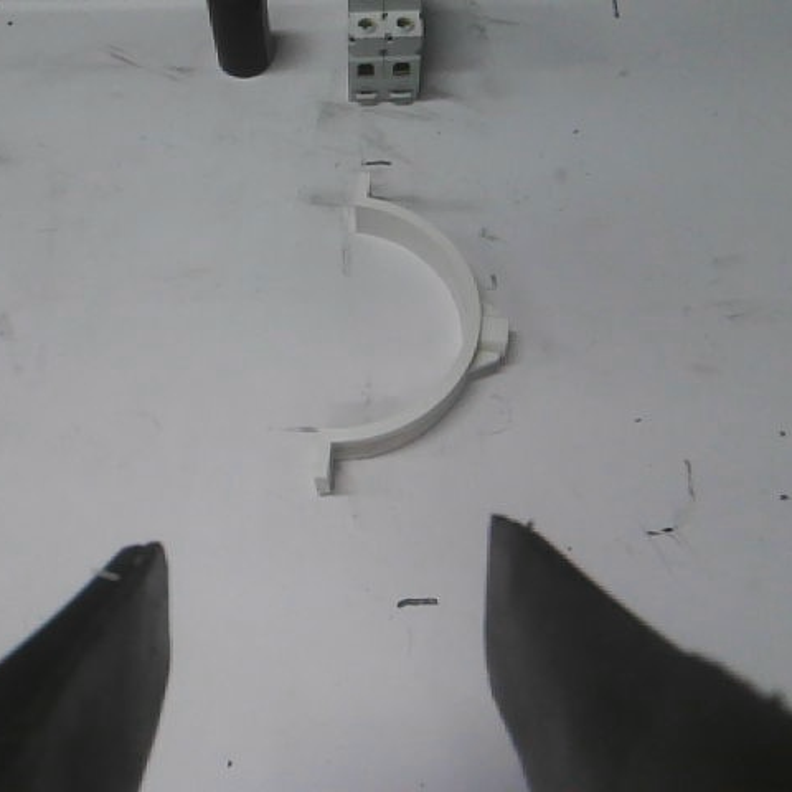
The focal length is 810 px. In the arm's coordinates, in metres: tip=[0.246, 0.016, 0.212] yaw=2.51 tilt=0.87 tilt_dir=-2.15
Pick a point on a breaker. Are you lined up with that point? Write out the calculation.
Breaker: pixel (385, 28)
Spot straight below the gripper: (375, 739)
Error right in the picture ≈ 0.021 m
Error up in the picture ≈ 0.304 m
Picture right, in the arm's axes = (cos(yaw), sin(yaw)) = (cos(2.51), sin(2.51)) = (-0.807, 0.590)
Picture up, in the arm's axes = (-sin(yaw), cos(yaw)) = (-0.590, -0.807)
Move = error right × picture right + error up × picture up = 0.021 × (-0.807, 0.590) + 0.304 × (-0.590, -0.807) = (-0.196, -0.233) m
New position = tip + move = (0.246, 0.016) + (-0.196, -0.233) = (0.050, -0.217) m
Distance to move = √((-0.196)² + (-0.233)²) = 0.304 m
Lined up (within 0.02 m)? 0.304 ≥ 0.02, so no
